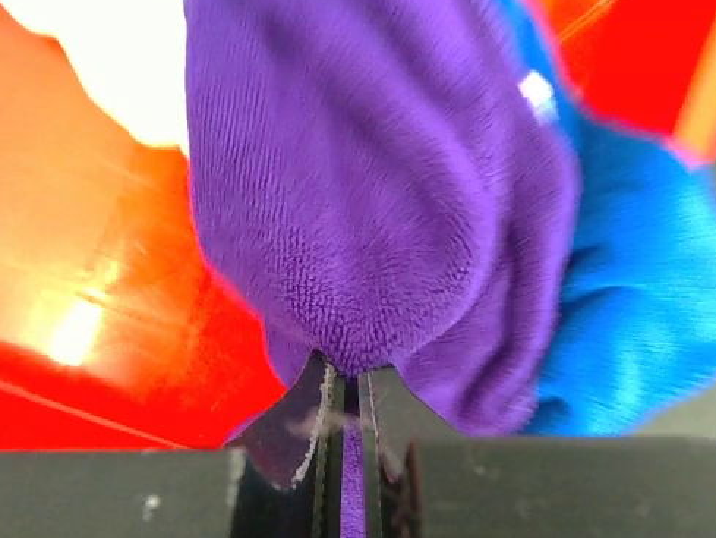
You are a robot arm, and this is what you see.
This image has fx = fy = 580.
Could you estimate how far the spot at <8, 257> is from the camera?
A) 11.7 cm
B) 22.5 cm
B
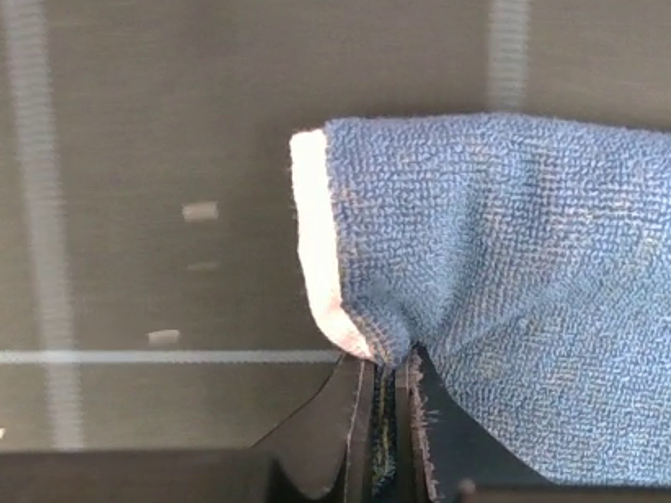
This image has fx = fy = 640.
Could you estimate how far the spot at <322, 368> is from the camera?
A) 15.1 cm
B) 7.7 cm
A
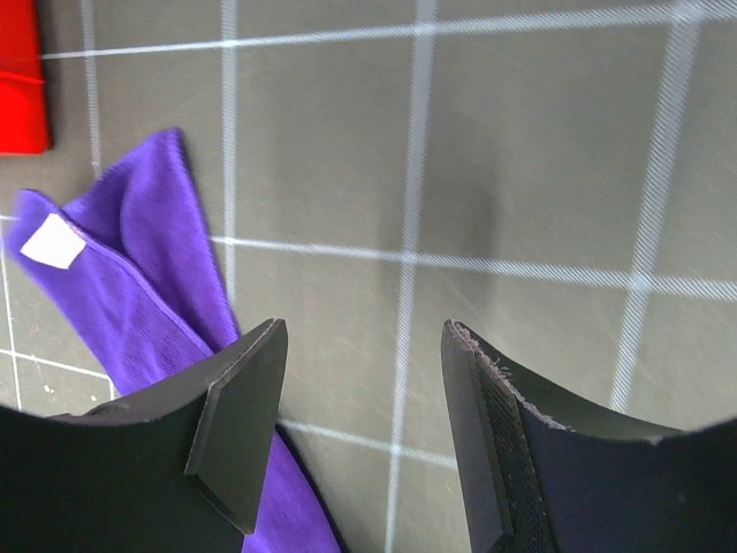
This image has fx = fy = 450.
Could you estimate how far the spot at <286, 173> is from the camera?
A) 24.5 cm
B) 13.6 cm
A
